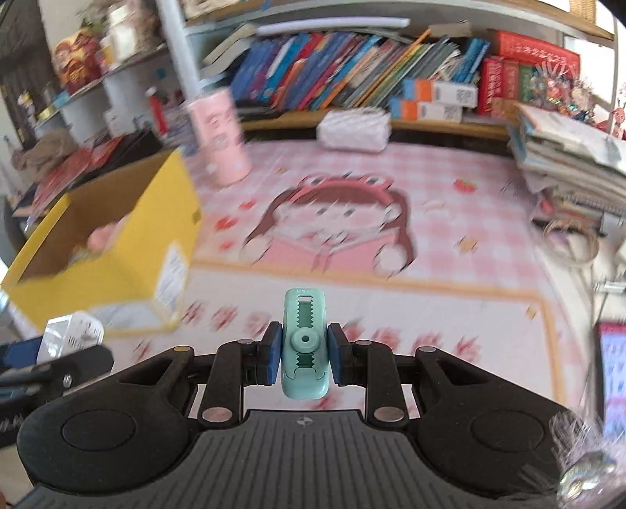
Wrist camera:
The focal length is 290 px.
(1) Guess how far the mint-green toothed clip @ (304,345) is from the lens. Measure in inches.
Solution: About 4.9 in
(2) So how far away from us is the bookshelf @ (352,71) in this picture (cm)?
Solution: About 51.5 cm
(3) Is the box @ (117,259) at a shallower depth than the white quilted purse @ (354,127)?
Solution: Yes
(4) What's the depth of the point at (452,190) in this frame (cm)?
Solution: About 37.9 cm
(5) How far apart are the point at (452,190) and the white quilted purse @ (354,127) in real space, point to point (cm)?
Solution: About 19.9 cm
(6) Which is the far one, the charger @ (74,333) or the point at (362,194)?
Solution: The point at (362,194)
